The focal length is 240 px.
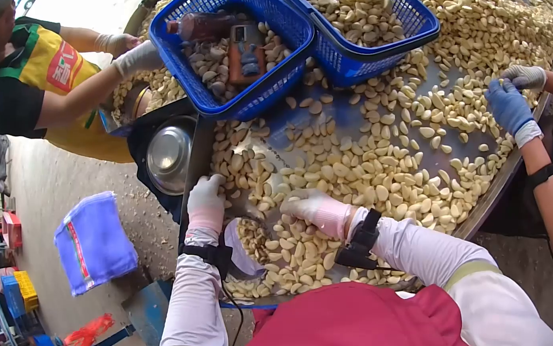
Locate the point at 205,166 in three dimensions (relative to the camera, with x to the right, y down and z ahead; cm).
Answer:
(-15.9, -1.5, 53.3)

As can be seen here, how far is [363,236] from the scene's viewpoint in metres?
0.35

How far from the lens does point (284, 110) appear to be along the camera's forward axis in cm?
51.3

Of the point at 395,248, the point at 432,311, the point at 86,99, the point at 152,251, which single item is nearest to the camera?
the point at 432,311

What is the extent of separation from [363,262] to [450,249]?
0.15 meters

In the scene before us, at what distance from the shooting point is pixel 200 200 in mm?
466

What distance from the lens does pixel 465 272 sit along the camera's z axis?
0.24 meters

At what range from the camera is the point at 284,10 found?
36.5cm

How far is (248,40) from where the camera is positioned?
481 mm

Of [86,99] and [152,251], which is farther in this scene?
[152,251]

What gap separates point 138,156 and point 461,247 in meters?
0.76

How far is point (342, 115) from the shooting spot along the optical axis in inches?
23.03

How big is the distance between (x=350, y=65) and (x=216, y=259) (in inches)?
16.75

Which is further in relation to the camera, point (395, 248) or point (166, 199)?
point (166, 199)

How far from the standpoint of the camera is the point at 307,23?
33.8 centimetres

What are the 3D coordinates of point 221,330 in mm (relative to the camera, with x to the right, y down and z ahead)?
(-103, 269, 352)

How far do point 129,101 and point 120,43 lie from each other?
0.21m

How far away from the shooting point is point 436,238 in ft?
0.94

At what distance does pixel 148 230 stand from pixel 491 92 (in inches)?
71.21

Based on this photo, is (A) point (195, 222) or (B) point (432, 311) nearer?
(B) point (432, 311)

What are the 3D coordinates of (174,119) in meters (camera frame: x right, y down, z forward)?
(-0.284, -0.148, 0.620)

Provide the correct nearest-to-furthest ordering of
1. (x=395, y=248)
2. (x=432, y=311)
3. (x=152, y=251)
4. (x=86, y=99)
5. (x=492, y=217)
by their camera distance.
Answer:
(x=432, y=311) → (x=395, y=248) → (x=492, y=217) → (x=86, y=99) → (x=152, y=251)

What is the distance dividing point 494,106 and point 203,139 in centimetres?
60.9
